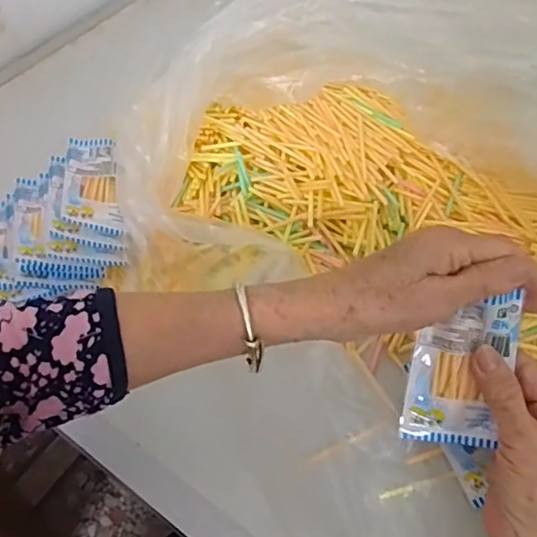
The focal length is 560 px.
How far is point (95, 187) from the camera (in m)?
0.482
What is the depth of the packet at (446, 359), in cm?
34.2
